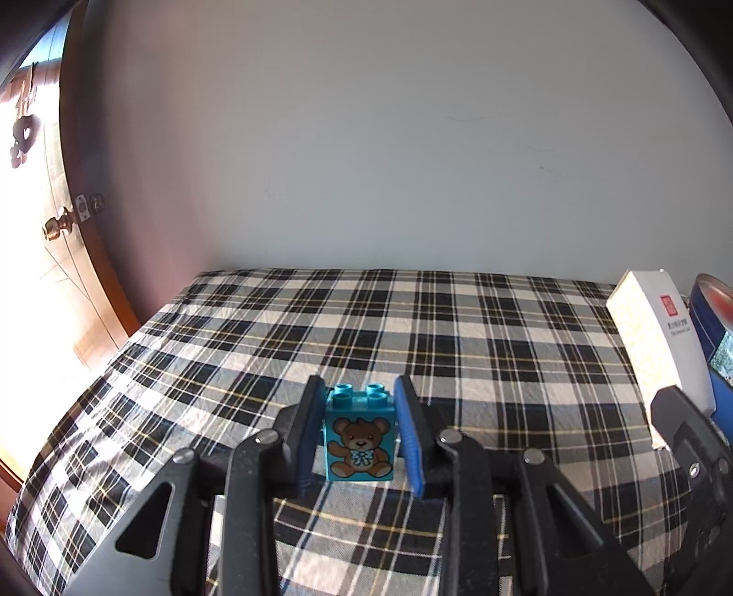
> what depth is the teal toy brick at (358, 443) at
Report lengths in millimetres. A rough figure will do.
107
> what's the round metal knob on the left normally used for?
Opening and closing the door
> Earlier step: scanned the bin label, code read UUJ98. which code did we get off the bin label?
UUJ98
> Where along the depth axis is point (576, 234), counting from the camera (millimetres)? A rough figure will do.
265
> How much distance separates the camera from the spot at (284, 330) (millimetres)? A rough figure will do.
271
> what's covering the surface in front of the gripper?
A black and white plaid cloth
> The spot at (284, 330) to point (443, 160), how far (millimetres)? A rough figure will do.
256
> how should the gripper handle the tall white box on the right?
Grip it gently by its sides so the box doesn't get crushed or tip over.
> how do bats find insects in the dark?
Most insect-eating bats use echolocation, making high-pitched calls and listening for the echoes.
